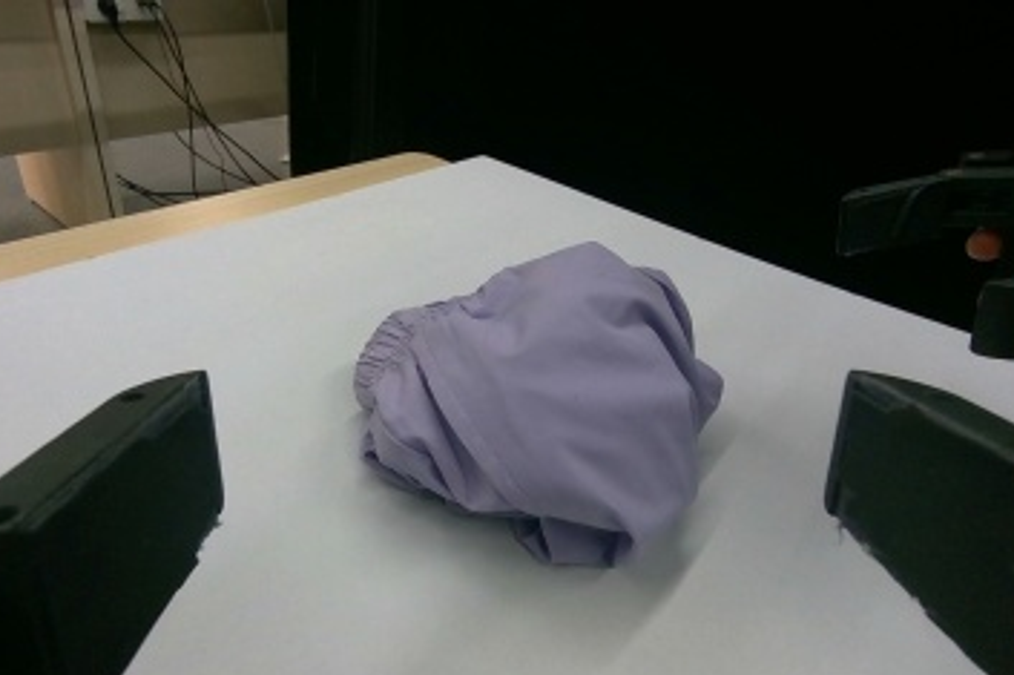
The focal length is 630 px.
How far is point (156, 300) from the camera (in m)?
0.378
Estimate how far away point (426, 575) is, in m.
0.243
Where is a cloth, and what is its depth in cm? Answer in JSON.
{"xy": [552, 374], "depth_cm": 22.7}
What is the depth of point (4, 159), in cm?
215.5
